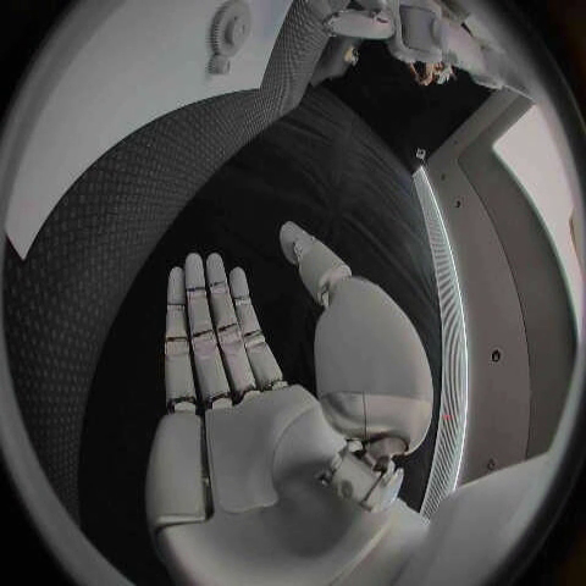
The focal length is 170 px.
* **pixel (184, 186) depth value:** 21.1 cm
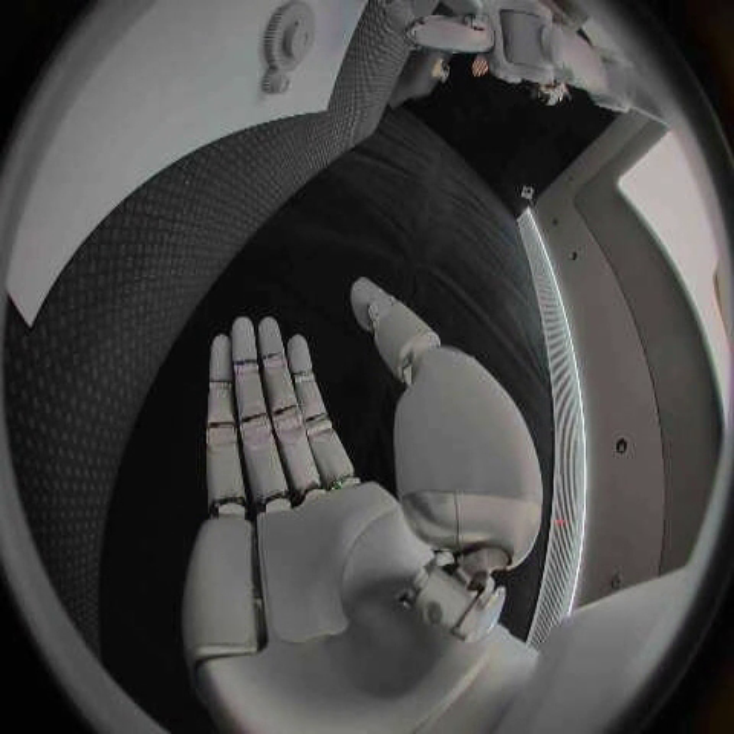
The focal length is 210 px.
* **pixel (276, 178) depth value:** 23.5 cm
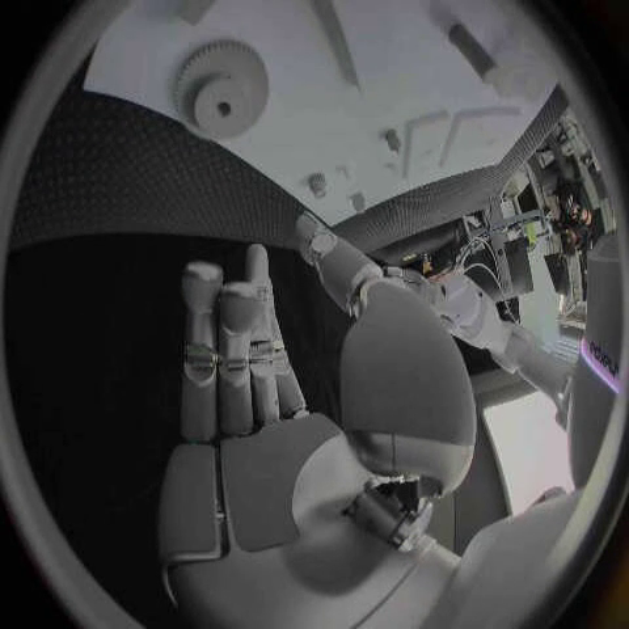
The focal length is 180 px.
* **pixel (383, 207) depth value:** 34.2 cm
